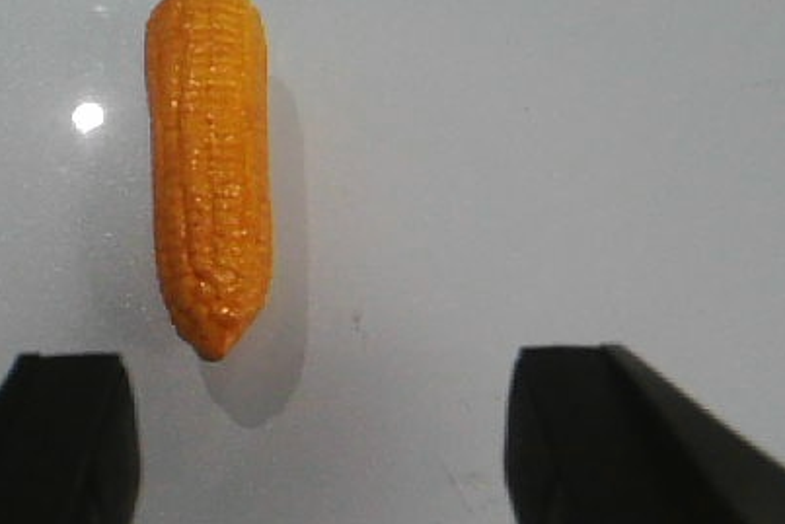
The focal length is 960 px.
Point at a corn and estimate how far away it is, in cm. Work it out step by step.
Location: (207, 59)
Endpoints: (153, 173), (268, 169)
Size in the image = √((268 − 153)² + (173 − 169)²) = 115 px
Real size ≈ 3.8 cm
Depth = focal length × real size ÷ size in the image = 960 × 3.8 ÷ 115 = 31.7 cm
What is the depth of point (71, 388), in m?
0.10
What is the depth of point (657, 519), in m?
0.09
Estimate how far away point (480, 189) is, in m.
0.35
